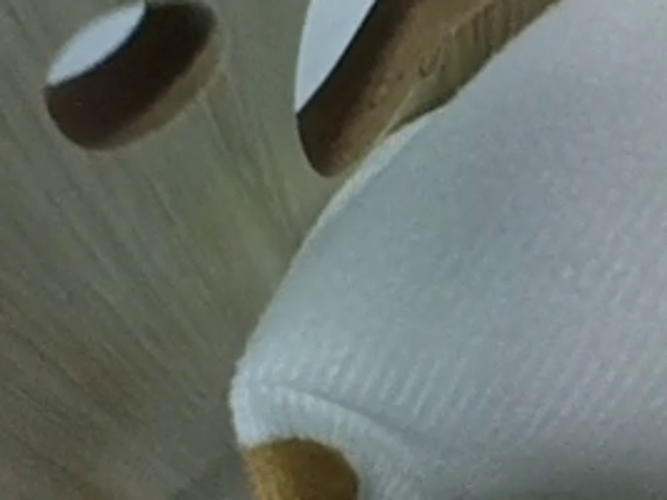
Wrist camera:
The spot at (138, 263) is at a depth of 9.0cm.
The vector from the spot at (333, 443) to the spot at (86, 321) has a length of 3.2cm.
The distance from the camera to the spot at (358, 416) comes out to 10.2cm.
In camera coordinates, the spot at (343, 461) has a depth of 9.6cm.
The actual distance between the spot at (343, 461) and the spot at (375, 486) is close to 0.6cm.
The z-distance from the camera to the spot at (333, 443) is 9.9cm.
